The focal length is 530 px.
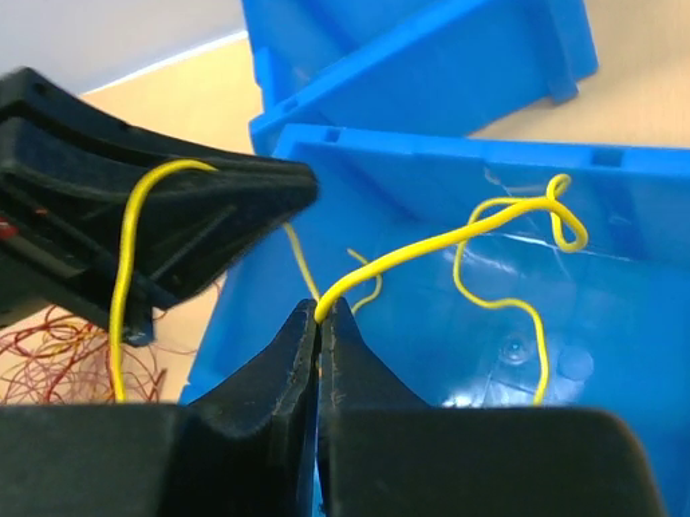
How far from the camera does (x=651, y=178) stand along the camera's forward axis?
0.614ft

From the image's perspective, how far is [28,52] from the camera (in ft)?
2.119

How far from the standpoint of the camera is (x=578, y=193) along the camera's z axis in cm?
22.2

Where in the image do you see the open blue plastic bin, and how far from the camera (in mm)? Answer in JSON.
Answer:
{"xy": [662, 225], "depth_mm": 224}

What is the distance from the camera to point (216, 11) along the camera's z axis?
0.520m

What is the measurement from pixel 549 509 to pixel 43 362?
0.628 meters

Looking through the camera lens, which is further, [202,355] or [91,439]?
[202,355]

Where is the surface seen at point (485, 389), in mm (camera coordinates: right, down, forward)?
(79, 73, 299)

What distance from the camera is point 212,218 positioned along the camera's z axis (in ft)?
0.722

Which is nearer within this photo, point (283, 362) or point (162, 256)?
point (283, 362)

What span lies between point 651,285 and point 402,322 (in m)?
0.141

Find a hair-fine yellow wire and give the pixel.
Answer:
(446,239)

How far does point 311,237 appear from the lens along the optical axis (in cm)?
31.1

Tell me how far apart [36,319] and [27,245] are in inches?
18.87

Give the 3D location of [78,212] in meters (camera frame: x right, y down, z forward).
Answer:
(-0.094, -0.016, 0.186)

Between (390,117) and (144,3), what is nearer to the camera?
(390,117)

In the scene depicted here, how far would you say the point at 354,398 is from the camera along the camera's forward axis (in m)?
0.080

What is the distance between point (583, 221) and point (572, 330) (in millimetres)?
65

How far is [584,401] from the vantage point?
27.0 centimetres
